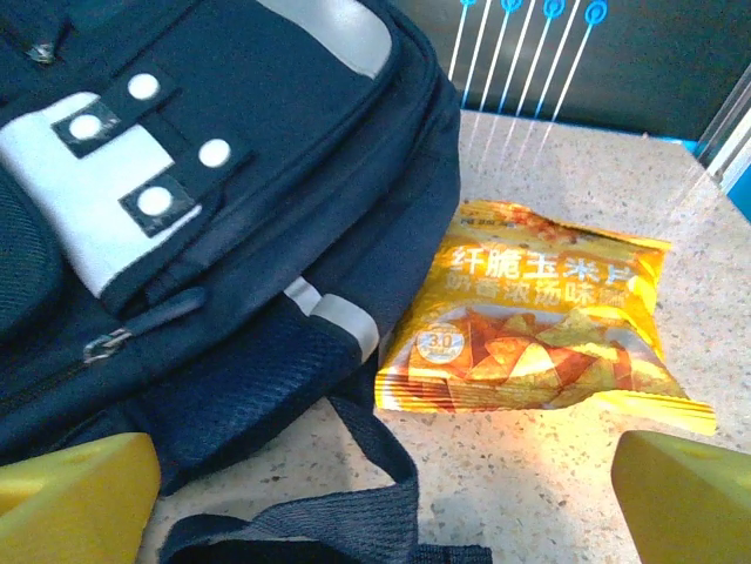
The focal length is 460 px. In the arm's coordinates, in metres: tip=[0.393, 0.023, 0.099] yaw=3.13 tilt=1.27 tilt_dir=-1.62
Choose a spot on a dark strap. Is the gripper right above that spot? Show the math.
Dark strap: at (352, 517)
Where the gripper would land: (362, 534)
Offset right in the picture ≈ -0.003 m
Offset up in the picture ≈ 0.004 m
Picture right, in the arm's axes = (cos(yaw), sin(yaw)) = (cos(3.13), sin(3.13)) = (-1.000, 0.012)
Picture up, in the arm's axes = (-sin(yaw), cos(yaw)) = (-0.012, -1.000)
Move = offset right × picture right + offset up × picture up = -0.003 × (-1.000, 0.012) + 0.004 × (-0.012, -1.000) = (0.003, -0.004) m
Goal = tip + move = (0.393, 0.023) + (0.003, -0.004) = (0.396, 0.019) m
Distance to move = √(0.003² + (-0.004)²) = 0.005 m
Lined up (within 0.02 m)? 0.005 < 0.02, so yes
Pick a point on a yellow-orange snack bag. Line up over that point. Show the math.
Yellow-orange snack bag: at (534, 323)
Where the gripper would land: (362, 534)
Offset right in the picture ≈ 0.077 m
Offset up in the picture ≈ 0.096 m
Picture right, in the arm's axes = (cos(yaw), sin(yaw)) = (cos(3.13), sin(3.13)) = (-1.000, 0.012)
Picture up, in the arm's axes = (-sin(yaw), cos(yaw)) = (-0.012, -1.000)
Move = offset right × picture right + offset up × picture up = 0.077 × (-1.000, 0.012) + 0.096 × (-0.012, -1.000) = (-0.078, -0.095) m
Goal = tip + move = (0.393, 0.023) + (-0.078, -0.095) = (0.315, -0.072) m
Distance to move = √((-0.078)² + (-0.095)²) = 0.123 m
Lined up before the move (within 0.02 m)? 0.123 ≥ 0.02, so no
